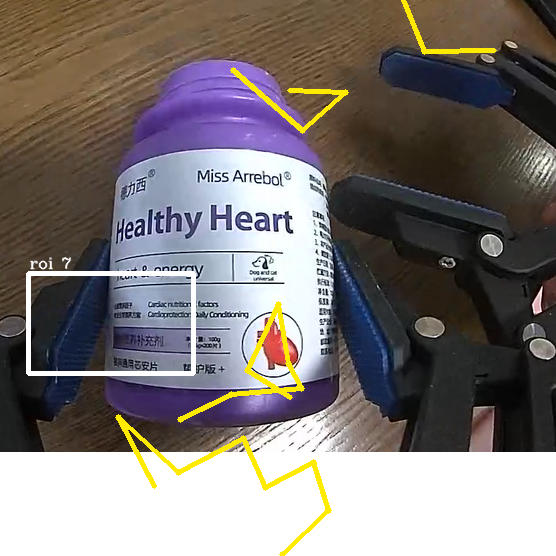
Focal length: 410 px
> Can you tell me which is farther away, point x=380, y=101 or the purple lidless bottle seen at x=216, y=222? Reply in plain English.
That would be point x=380, y=101.
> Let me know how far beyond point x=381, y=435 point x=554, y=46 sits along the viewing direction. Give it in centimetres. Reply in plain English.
I'd say 12.2cm.
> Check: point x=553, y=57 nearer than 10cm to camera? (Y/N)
N.
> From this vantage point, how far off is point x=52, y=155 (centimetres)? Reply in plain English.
14.5cm.
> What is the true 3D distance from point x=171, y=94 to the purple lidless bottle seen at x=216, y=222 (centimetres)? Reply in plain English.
I get 4.5cm.
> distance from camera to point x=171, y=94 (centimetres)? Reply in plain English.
I'd say 11.0cm.
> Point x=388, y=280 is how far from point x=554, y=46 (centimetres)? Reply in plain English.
Around 27.4cm.
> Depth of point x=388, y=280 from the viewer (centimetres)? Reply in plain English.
Approximately 16.7cm.
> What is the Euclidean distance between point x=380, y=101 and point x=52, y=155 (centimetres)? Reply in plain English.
15.4cm
